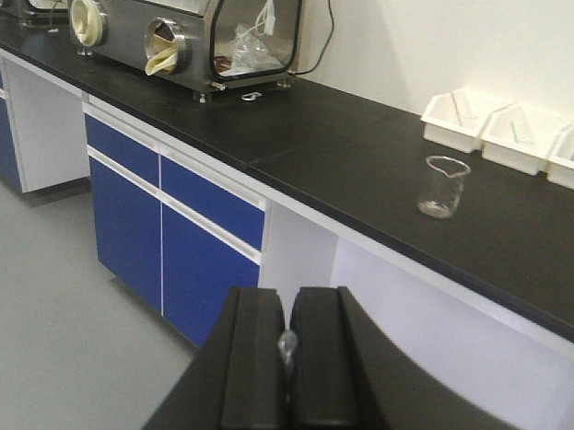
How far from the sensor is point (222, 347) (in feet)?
0.31

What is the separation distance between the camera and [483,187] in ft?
3.16

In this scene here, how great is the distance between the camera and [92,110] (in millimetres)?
1362

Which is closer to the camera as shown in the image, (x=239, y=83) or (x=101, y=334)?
(x=239, y=83)

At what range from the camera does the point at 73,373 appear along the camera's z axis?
4.356 feet

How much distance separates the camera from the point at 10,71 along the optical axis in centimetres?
176.7

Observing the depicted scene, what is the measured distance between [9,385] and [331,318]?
147.1cm

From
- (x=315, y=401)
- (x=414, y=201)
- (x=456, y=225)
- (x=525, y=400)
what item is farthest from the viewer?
(x=525, y=400)

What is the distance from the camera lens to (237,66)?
1.35m

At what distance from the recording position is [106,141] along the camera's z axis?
4.472 ft

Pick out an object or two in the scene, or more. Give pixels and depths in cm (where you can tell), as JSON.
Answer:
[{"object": "counter", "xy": [362, 149], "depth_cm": 108.7}, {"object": "beaker", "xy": [442, 187]}]

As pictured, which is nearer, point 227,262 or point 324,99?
point 227,262

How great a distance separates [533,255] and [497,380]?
0.46 m

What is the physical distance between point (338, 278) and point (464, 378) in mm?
400

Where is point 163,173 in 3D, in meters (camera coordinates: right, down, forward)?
(-0.328, -0.111, 1.207)

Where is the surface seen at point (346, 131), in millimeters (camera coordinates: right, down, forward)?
(159, -223, 1197)

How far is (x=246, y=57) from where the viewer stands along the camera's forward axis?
1371 mm

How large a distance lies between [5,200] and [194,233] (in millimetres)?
1376
